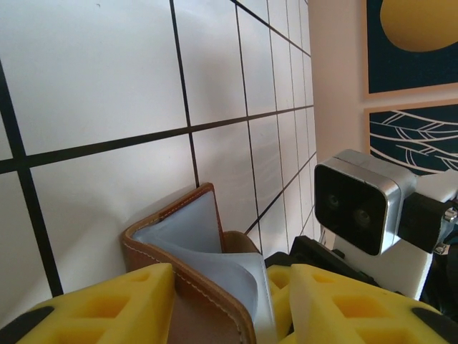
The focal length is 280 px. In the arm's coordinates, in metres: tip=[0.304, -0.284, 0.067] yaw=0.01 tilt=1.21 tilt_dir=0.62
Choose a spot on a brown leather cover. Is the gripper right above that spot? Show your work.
Brown leather cover: at (209, 315)
Spot straight below the gripper: (106, 261)
Error right in the picture ~ -0.005 m (as if seen from straight overhead; perspective puts the point's pixel right of the landing spot)
Error up in the picture ~ -0.012 m
Picture right, in the arm's axes = (cos(yaw), sin(yaw)) = (cos(0.01), sin(0.01)) = (1.000, 0.010)
Picture up, in the arm's axes = (-sin(yaw), cos(yaw)) = (-0.010, 1.000)
Move = error right * picture right + error up * picture up = -0.005 * (1.000, 0.010) + (-0.012) * (-0.010, 1.000) = (-0.005, -0.012) m
Goal = tip + move = (0.304, -0.284) + (-0.005, -0.012) = (0.299, -0.296) m
Length of the move = sqrt((-0.005)**2 + (-0.012)**2) = 0.013 m
Lined up (within 0.02 m)? 0.013 < 0.02, so yes
